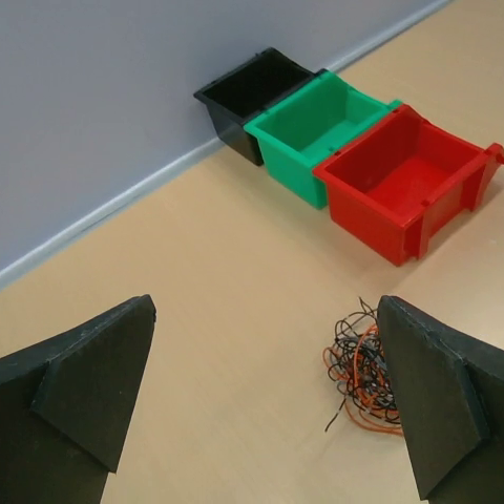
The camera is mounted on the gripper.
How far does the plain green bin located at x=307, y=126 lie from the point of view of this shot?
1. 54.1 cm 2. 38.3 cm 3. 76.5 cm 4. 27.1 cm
1
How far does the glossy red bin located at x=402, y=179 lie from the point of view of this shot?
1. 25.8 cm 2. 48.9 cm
2
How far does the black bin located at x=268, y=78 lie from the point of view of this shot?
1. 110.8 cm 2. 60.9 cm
2
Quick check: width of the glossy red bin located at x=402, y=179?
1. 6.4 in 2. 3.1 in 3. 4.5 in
1
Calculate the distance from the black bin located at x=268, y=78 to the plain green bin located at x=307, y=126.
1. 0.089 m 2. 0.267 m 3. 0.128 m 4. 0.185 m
3
